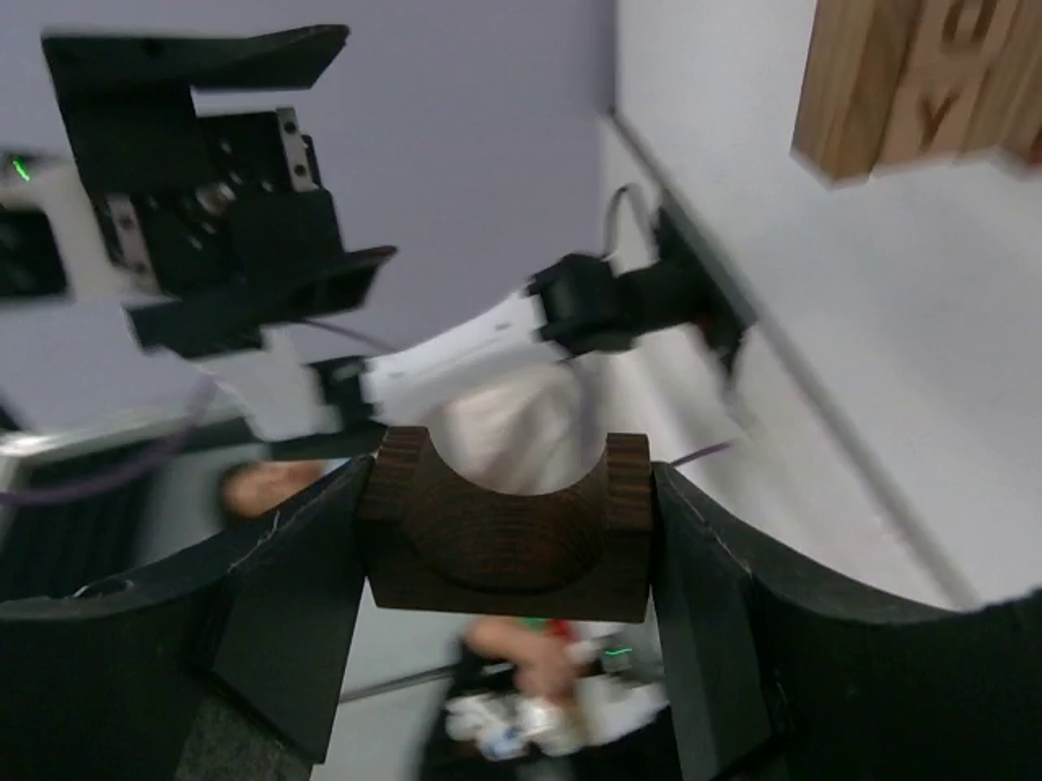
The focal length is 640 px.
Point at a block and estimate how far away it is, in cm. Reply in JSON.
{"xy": [863, 36], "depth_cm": 18.2}
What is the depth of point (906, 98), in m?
0.197
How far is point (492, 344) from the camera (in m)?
0.578
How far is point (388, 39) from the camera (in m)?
0.667
